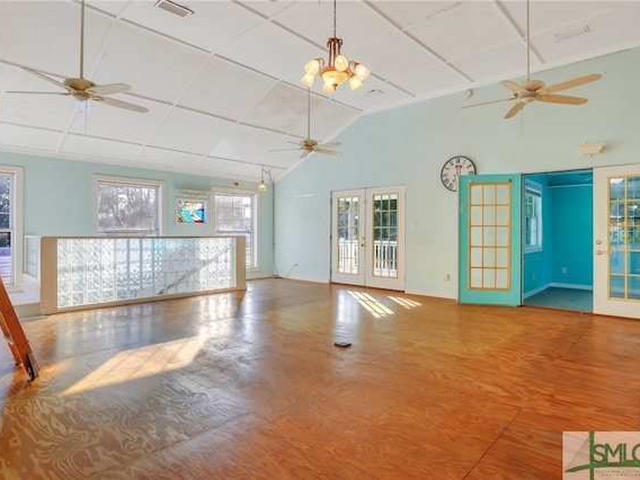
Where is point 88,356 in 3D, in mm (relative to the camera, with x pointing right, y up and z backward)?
(-2286, -1150, -3694)

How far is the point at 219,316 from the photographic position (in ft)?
18.0

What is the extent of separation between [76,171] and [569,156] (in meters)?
8.63

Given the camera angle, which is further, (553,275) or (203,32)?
(553,275)

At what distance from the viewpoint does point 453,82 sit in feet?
21.9

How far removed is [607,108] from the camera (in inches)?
215

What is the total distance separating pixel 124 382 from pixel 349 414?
74.0 inches

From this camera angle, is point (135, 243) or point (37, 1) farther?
point (135, 243)

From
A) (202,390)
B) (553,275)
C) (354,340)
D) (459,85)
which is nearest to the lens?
(202,390)

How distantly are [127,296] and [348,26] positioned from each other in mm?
5390

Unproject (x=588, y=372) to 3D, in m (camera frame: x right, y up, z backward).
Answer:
(2.36, -1.16, -3.32)

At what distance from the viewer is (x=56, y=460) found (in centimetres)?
202

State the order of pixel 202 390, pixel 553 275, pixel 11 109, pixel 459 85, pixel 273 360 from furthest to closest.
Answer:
pixel 553 275, pixel 459 85, pixel 11 109, pixel 273 360, pixel 202 390

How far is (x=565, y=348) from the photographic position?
4.01m

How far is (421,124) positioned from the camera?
7357 mm

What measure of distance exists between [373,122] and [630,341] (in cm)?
589

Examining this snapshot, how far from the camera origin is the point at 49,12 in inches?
167

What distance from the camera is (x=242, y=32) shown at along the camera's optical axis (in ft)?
16.2

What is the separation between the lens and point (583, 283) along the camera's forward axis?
867 centimetres

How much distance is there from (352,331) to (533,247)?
5.28 meters

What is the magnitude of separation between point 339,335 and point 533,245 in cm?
555

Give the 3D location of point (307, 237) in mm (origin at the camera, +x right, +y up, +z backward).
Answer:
(-339, 72, -9646)

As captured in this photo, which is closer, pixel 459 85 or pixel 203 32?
pixel 203 32
